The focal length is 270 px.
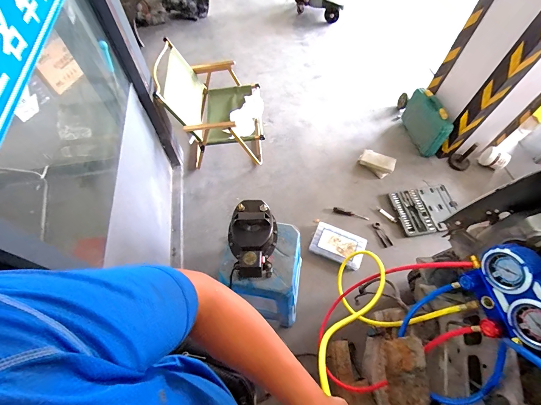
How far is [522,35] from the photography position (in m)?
1.274

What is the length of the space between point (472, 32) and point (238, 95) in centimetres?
140.4

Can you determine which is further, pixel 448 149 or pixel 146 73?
pixel 448 149

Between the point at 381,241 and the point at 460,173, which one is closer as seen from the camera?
the point at 381,241

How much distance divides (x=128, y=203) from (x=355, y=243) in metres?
1.154

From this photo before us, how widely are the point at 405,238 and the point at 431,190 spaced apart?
41.6cm

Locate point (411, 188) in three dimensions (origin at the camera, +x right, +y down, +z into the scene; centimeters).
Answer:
(89.4, -9.0, 172.8)

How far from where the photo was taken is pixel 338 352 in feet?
2.871

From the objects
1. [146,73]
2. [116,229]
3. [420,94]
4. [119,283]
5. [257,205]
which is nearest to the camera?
[119,283]

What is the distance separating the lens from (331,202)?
66.22 inches

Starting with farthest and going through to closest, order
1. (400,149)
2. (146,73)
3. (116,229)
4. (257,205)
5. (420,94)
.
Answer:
1. (400,149)
2. (420,94)
3. (146,73)
4. (116,229)
5. (257,205)

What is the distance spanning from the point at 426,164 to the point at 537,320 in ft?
5.735

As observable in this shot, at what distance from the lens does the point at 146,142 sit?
136.8cm

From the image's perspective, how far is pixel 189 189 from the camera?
172.4 centimetres

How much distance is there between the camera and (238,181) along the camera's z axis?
1726mm

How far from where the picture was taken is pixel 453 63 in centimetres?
166.7

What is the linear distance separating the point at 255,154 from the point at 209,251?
27.90 inches

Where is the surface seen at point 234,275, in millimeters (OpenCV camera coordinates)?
(-122, 249, 927)

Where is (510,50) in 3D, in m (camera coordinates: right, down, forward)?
(1.180, -0.745, 1.336)

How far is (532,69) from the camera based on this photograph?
1362 millimetres

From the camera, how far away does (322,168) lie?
190.5 centimetres

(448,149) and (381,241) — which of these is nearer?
(381,241)

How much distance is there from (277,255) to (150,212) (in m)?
0.688
